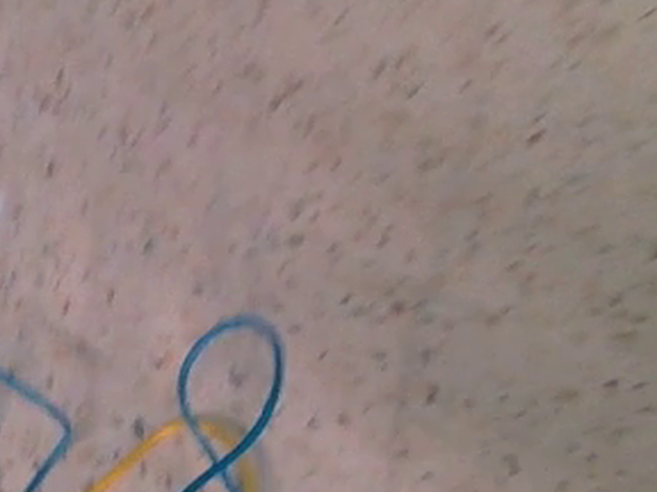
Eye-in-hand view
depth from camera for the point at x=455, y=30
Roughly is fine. 22 cm from the camera.
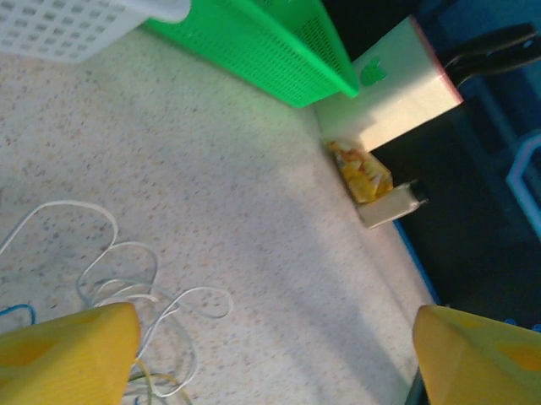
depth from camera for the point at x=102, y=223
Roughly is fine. 23 cm from the camera.
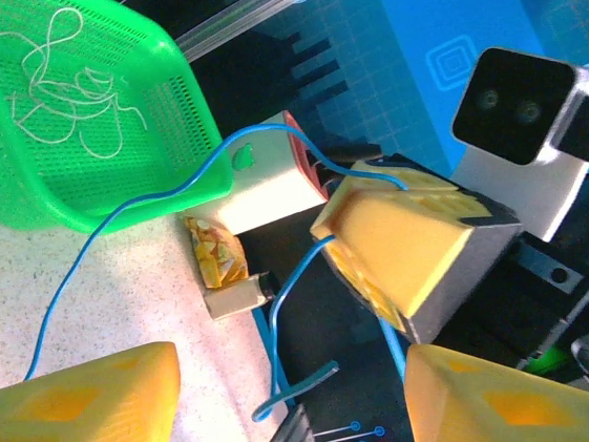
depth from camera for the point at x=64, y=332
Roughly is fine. 38 cm from the camera.
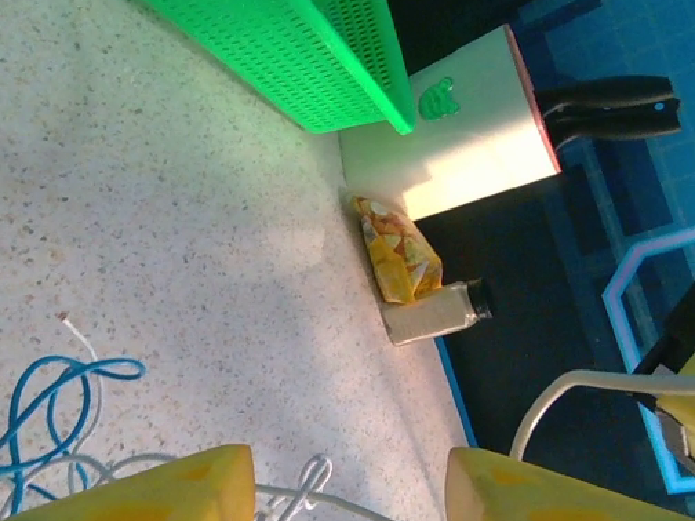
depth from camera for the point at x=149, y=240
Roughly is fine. 31 cm from the camera.
